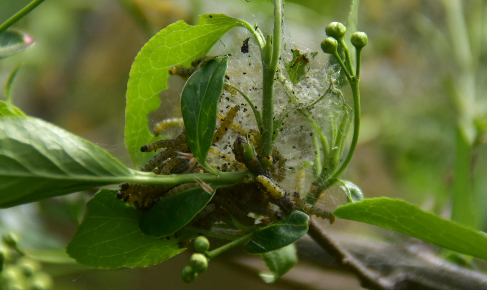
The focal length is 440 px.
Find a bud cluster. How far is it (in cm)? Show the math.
Location: (196, 261)
Edges: (188, 282), (206, 238)
Apparent size = √((206 - 188)² + (282 - 238)²) = 48 px
Physical size ≈ 1.2 cm
Distance from the camera = focal length · physical size / apparent size = 440 · 1.2 / 48 = 11.0 cm
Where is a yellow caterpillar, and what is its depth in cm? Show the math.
Location: (225, 123)
Edges: (213, 142), (237, 105)
Apparent size = √((237 - 213)² + (142 - 105)²) = 44 px
Physical size ≈ 1.4 cm
Distance from the camera = focal length · physical size / apparent size = 440 · 1.4 / 44 = 14.0 cm
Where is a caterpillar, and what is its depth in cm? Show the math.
Location: (163, 157)
Edges: (140, 169), (187, 144)
Apparent size = √((187 - 140)² + (169 - 144)²) = 53 px
Physical size ≈ 1.6 cm
Distance from the camera = focal length · physical size / apparent size = 440 · 1.6 / 53 = 13.3 cm
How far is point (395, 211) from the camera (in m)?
0.118
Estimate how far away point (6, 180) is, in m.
0.099
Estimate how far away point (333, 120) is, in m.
0.138
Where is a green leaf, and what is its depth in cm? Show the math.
Location: (157, 72)
Edges: (125, 144), (211, 14)
Apparent size = √((211 - 125)² + (144 - 14)²) = 156 px
Physical size ≈ 5.0 cm
Distance from the camera = focal length · physical size / apparent size = 440 · 5.0 / 156 = 14.1 cm
